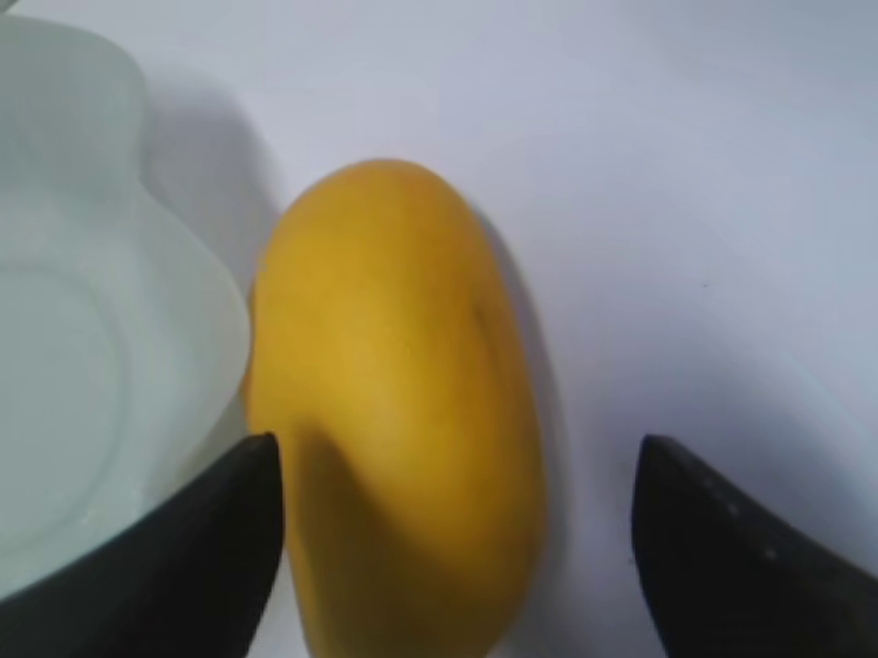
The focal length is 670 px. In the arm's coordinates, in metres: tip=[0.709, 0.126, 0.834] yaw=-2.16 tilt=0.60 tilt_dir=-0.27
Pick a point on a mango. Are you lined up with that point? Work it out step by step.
Mango: at (399, 413)
Spot straight below the gripper: (459, 480)
Error right in the picture ≈ -0.011 m
Error up in the picture ≈ 0.013 m
Picture right, in the arm's axes = (cos(yaw), sin(yaw)) = (cos(-2.16), sin(-2.16)) = (-0.556, -0.831)
Picture up, in the arm's axes = (-sin(yaw), cos(yaw)) = (0.831, -0.556)
Move = error right × picture right + error up × picture up = -0.011 × (-0.556, -0.831) + 0.013 × (0.831, -0.556) = (0.017, 0.002) m
New position = tip + move = (0.709, 0.126) + (0.017, 0.002) = (0.726, 0.128) m
Distance to move = √(0.017² + 0.002²) = 0.017 m
Lined up (within 0.02 m)? 0.017 < 0.02, so yes
